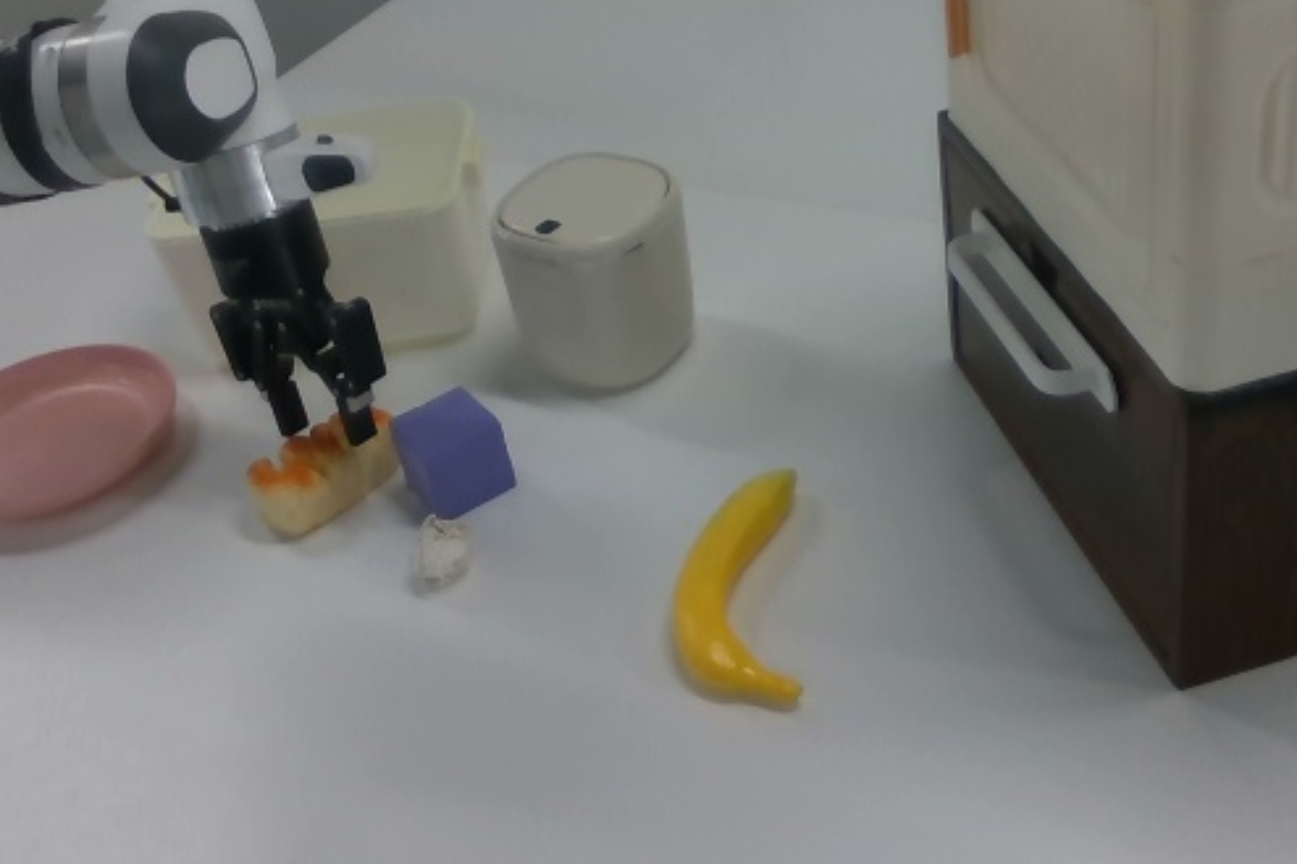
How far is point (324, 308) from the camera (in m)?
1.07
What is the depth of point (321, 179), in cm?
104.4
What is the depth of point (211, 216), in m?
1.03
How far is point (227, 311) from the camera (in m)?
1.13
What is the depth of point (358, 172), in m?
1.05
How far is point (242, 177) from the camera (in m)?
1.02
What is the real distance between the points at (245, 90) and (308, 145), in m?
0.07
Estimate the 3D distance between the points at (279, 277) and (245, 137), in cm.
9.6
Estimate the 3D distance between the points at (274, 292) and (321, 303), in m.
0.03
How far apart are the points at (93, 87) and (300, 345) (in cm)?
23.8
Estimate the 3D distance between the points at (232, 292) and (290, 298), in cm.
3.7
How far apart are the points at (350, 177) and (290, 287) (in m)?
0.09
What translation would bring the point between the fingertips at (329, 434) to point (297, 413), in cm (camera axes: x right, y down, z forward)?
-2.8, -1.3, 2.1
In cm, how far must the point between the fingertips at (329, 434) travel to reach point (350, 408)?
5.1
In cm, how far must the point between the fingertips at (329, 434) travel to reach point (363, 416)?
5.2
